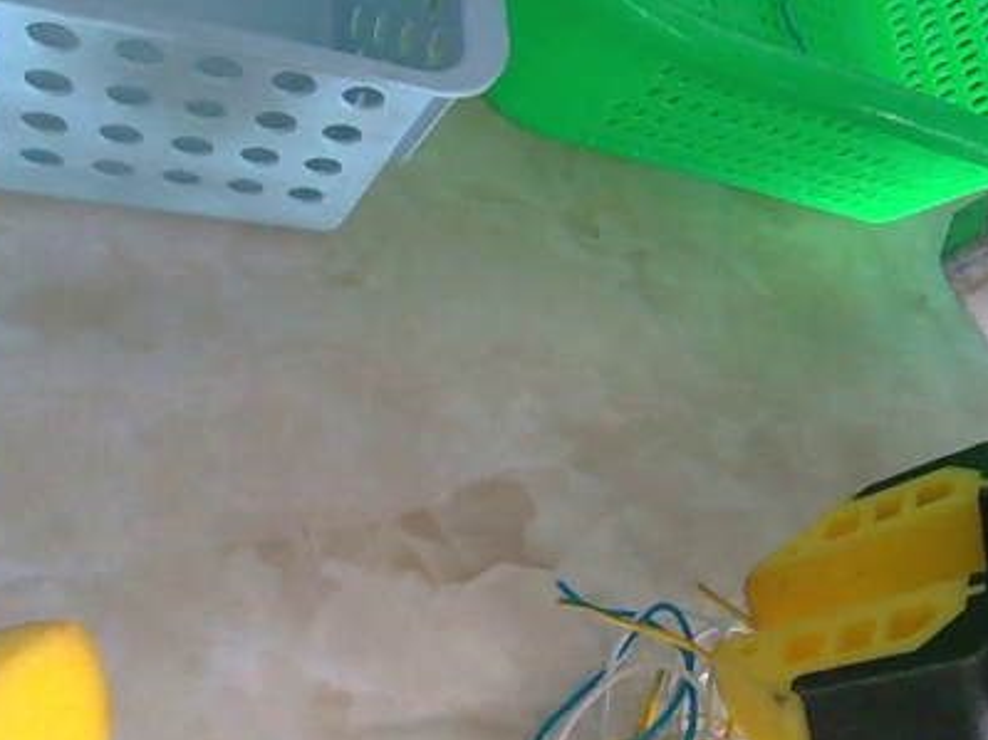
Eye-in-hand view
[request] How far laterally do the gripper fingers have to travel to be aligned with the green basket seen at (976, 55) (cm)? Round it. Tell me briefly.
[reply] 16 cm right.
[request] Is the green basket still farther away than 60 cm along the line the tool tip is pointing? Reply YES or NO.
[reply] NO
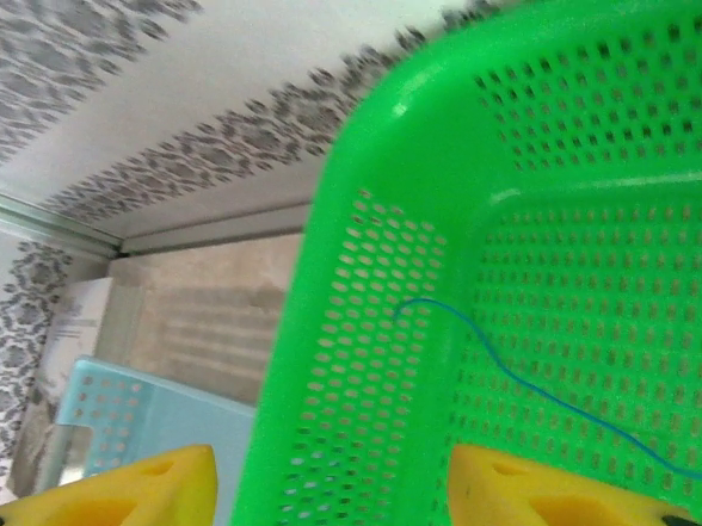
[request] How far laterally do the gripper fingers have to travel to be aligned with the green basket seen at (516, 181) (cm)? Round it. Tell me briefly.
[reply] 10 cm right.
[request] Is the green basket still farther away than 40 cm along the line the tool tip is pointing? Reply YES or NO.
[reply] NO
